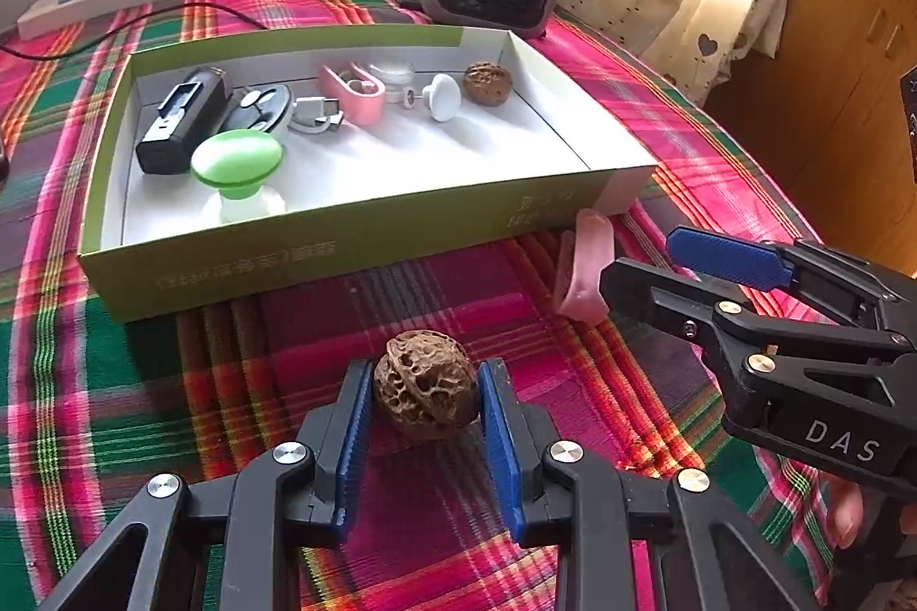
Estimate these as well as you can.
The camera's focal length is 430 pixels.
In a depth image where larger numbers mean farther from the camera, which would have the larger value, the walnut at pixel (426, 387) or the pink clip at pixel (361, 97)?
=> The pink clip.
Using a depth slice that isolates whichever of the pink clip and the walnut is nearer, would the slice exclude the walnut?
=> No.
